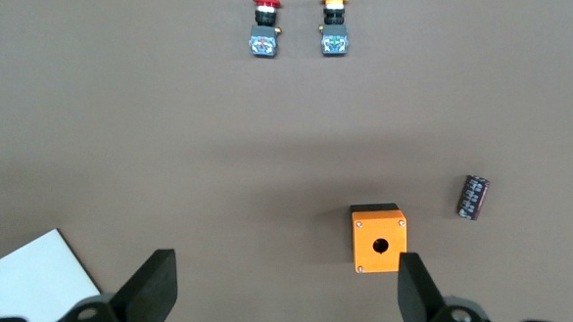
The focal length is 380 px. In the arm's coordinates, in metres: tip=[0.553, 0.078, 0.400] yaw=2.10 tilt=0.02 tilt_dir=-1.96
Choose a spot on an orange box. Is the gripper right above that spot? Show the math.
Orange box: at (379, 224)
Where the gripper would land: (310, 137)
Offset right in the picture ≈ 0.095 m
Offset up in the picture ≈ -0.116 m
Picture right, in the arm's axes = (cos(yaw), sin(yaw)) = (cos(2.10), sin(2.10)) = (-0.505, 0.863)
Picture up, in the arm's axes = (-sin(yaw), cos(yaw)) = (-0.863, -0.505)
Move = offset right × picture right + offset up × picture up = 0.095 × (-0.505, 0.863) + (-0.116) × (-0.863, -0.505) = (0.052, 0.141) m
Goal = tip + move = (0.553, 0.078) + (0.052, 0.141) = (0.605, 0.219) m
Length of the move = √(0.052² + 0.141²) = 0.150 m
Lined up (within 0.02 m)? 0.150 ≥ 0.02, so no
